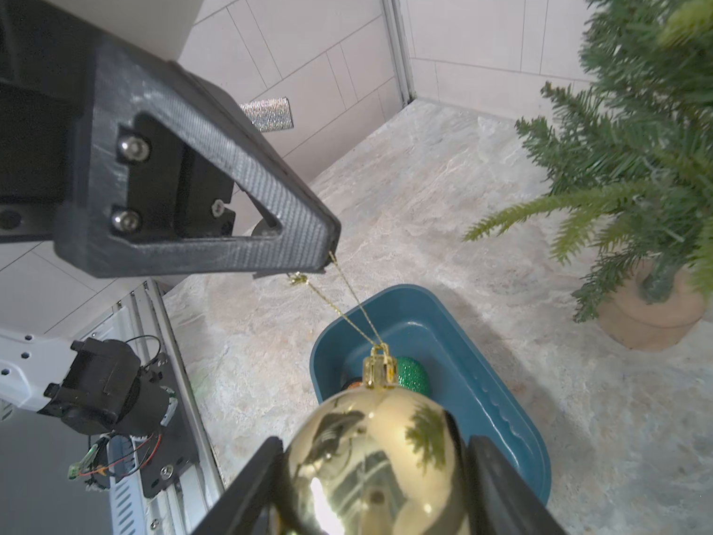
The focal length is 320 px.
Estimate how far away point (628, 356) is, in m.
0.336
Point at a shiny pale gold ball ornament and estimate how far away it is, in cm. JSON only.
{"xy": [370, 463], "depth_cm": 8.2}
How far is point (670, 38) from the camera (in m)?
0.119
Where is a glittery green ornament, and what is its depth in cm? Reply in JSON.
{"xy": [410, 371], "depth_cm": 33.9}
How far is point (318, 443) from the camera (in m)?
0.089
